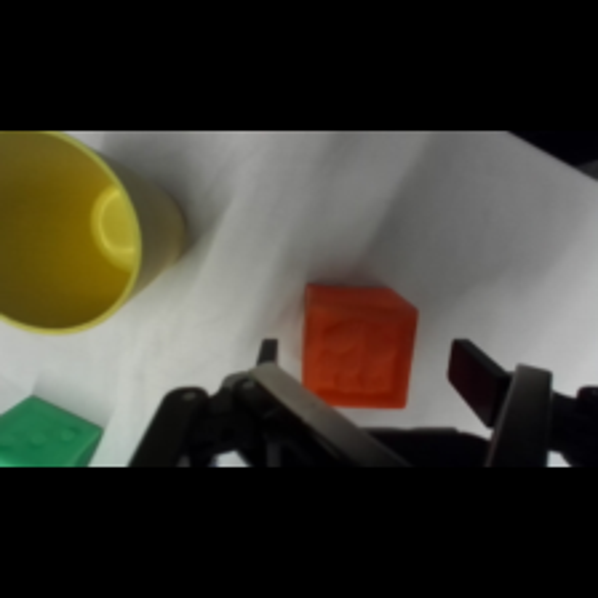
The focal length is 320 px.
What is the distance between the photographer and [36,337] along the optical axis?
0.705 feet

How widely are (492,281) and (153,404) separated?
0.789 feet

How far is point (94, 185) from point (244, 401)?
6.28 inches

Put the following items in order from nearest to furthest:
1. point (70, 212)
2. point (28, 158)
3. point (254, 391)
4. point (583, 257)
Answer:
point (254, 391) → point (28, 158) → point (70, 212) → point (583, 257)

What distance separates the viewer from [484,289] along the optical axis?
0.20m

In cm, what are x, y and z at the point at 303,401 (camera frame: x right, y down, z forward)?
(0.1, 2.8, 9.1)

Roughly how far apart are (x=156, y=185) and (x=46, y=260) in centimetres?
6.6

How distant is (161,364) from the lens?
0.717ft

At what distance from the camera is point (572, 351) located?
0.703ft

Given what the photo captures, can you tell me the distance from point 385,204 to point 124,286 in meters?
0.16

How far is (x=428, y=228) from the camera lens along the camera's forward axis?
197mm

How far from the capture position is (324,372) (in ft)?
0.54

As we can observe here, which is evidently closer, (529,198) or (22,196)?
(22,196)

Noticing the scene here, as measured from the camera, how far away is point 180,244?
0.19 metres

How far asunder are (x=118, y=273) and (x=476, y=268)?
0.723 feet

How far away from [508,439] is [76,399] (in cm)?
25.7

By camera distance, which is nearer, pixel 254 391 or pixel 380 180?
pixel 254 391

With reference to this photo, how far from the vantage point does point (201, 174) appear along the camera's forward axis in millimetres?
191

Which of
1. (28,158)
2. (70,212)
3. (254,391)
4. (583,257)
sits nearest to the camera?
(254,391)

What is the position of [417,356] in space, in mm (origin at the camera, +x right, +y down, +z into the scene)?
(79, 36, 216)

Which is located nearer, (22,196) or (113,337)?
(22,196)

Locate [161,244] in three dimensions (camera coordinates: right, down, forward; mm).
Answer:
(-65, -27, 150)

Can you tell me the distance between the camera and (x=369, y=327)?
0.16 metres
